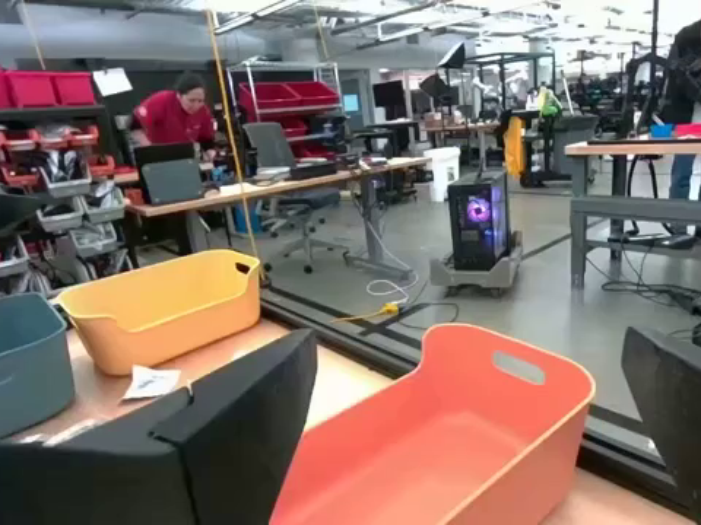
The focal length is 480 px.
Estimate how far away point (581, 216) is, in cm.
244.3
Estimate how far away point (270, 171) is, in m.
2.67
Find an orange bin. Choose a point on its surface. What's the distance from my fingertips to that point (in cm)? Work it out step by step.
Where the fingertips would meet: pixel (468, 345), depth ≈ 10.9 cm
Orange bin: pixel (451, 451), depth ≈ 34.8 cm
Forward = object depth - fingertip depth = 34.8 - 10.9 = 23.9 cm
Right of the fingertips ≈ 1.1 cm
Down from the fingertips ≈ 11.9 cm
Total distance = √(forward² + right² + down²) = √(23.9² + 1.1² + 11.9²) = 26.7 cm
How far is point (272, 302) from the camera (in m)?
0.62
